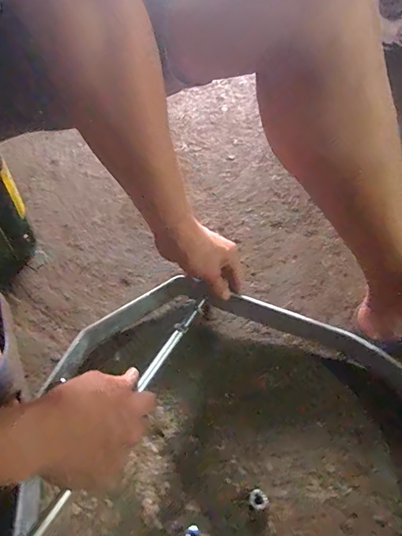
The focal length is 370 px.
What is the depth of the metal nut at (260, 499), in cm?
41.7
